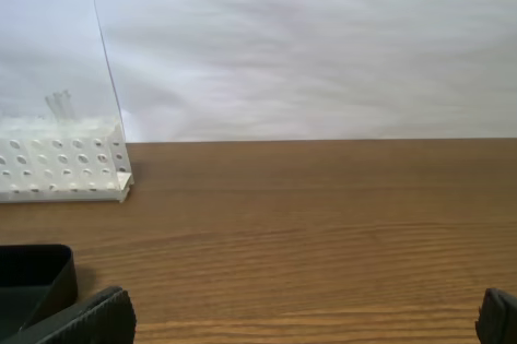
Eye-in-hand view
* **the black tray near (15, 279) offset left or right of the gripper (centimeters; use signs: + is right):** -26.6
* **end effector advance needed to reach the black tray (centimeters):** 17.2
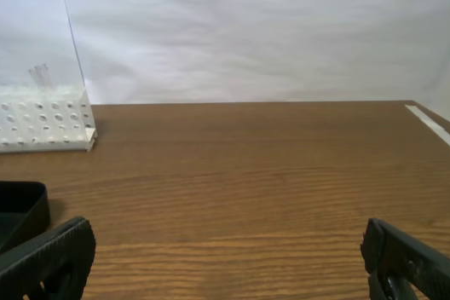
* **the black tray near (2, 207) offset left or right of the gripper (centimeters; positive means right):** -26.7
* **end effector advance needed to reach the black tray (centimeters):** 17.5
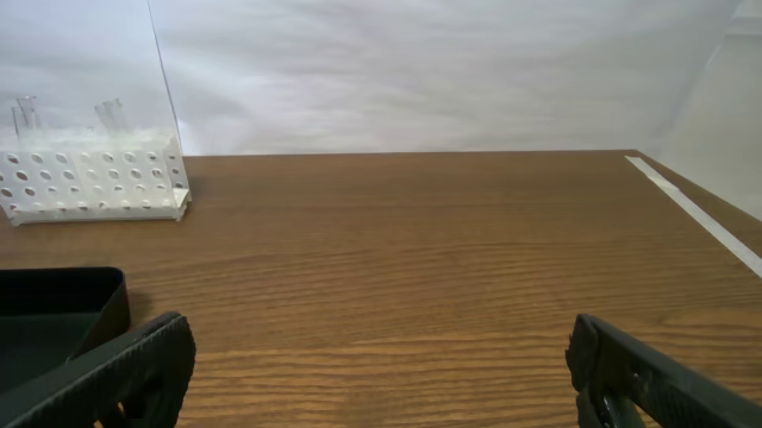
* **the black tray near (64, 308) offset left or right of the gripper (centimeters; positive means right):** -26.6
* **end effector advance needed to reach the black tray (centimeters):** 17.0
